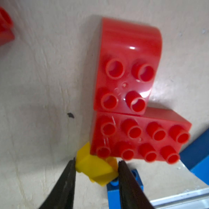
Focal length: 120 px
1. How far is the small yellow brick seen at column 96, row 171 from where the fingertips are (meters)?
approx 0.013 meters
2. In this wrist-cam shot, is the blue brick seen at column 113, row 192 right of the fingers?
yes
